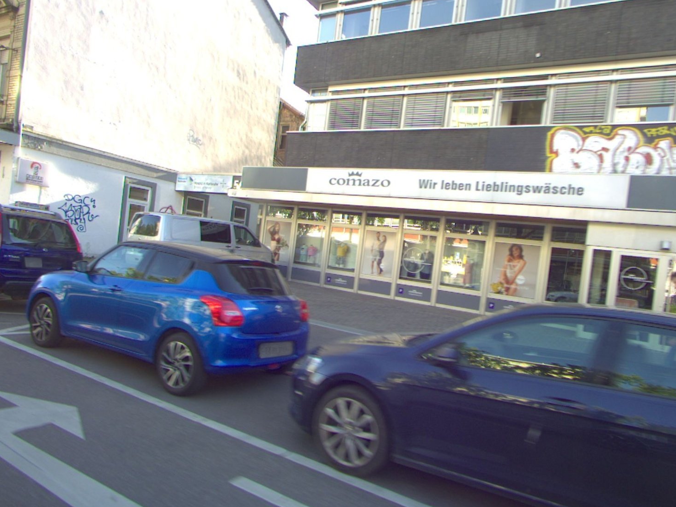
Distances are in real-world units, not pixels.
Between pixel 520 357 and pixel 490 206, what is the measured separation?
8.32 metres

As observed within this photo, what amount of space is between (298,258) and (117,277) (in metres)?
12.2

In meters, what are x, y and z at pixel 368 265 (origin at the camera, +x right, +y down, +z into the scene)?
(1.06, 0.39, 15.45)

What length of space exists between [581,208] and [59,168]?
17123 mm

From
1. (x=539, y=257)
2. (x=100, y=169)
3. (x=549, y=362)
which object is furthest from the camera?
(x=100, y=169)

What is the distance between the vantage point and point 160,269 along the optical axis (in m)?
5.46

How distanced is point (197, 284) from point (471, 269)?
34.9 ft

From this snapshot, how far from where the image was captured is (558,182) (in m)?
11.1

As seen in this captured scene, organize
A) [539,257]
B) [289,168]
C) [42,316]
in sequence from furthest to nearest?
1. [289,168]
2. [539,257]
3. [42,316]

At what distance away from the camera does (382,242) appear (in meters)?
15.2

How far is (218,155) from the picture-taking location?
2293 centimetres

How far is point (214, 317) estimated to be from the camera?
456 centimetres

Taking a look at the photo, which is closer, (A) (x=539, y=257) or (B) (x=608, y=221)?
(B) (x=608, y=221)

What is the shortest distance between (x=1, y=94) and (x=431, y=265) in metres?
16.4

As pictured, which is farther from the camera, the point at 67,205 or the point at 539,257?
the point at 67,205

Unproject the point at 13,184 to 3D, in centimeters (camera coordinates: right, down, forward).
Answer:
(-1070, -220, 1598)

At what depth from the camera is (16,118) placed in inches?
632

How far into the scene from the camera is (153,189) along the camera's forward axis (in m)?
20.1

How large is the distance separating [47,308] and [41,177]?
1282 cm

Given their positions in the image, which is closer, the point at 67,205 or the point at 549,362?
the point at 549,362

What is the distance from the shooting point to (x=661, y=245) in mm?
9772

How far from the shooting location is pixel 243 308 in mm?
4764

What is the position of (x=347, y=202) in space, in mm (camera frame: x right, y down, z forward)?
(319, -1504, 14149)
